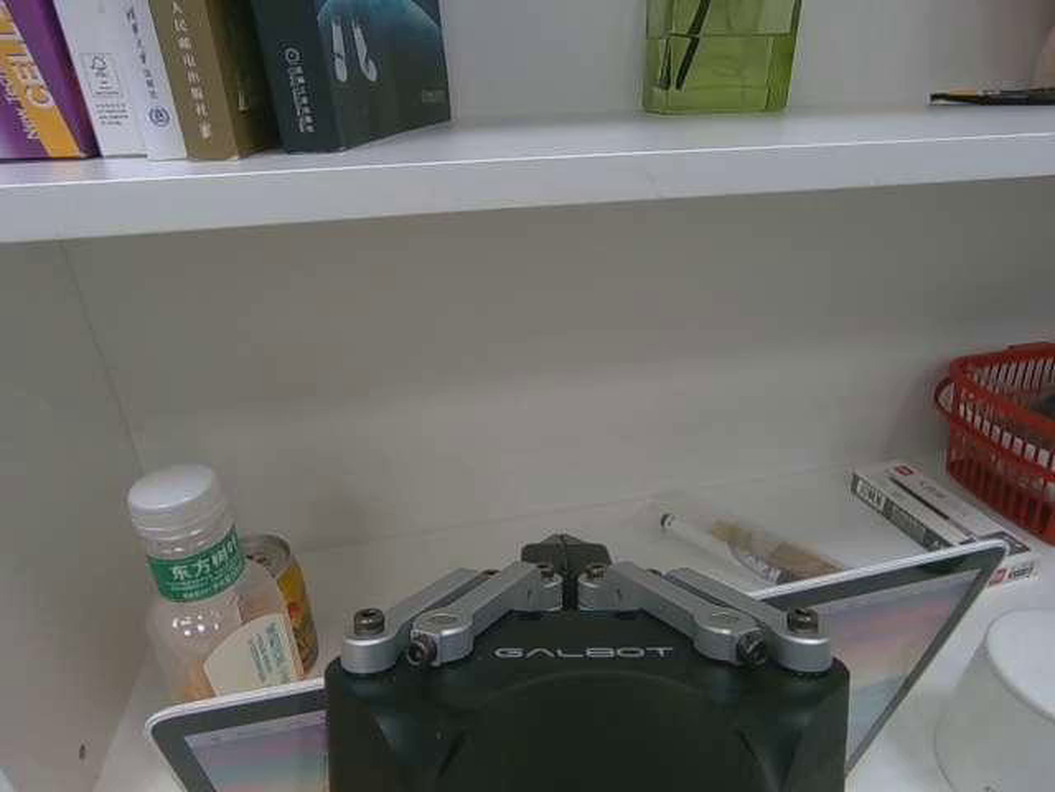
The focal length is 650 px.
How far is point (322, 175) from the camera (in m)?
0.221
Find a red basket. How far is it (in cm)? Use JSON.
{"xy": [1001, 444], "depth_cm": 56.2}
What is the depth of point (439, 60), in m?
0.399
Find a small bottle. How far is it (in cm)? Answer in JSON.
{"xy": [218, 619], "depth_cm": 32.0}
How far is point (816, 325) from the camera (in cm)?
58.5
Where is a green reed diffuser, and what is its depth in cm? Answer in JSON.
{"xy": [719, 53], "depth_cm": 42.6}
